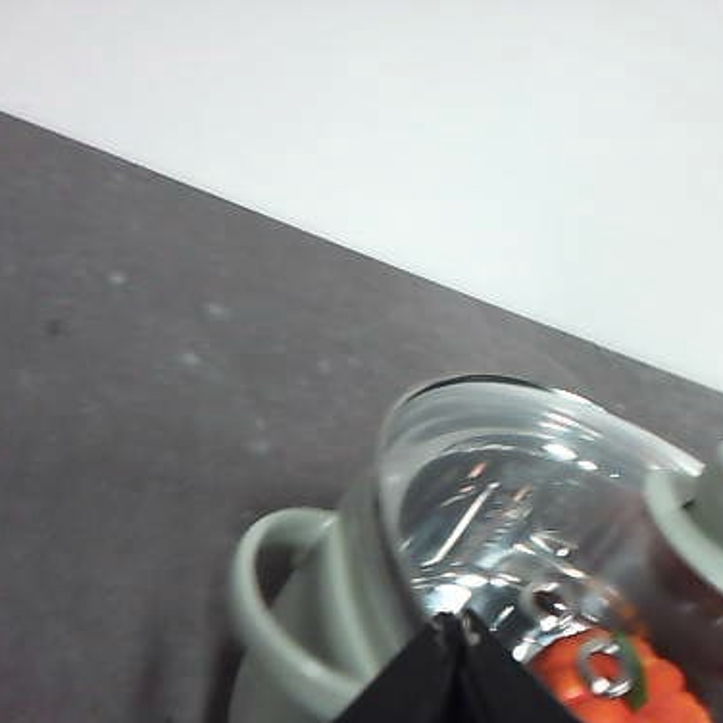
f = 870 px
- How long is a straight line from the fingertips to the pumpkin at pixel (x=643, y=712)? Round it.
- 20 cm
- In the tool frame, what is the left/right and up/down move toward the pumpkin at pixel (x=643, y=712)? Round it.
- 7 cm right, 12 cm down
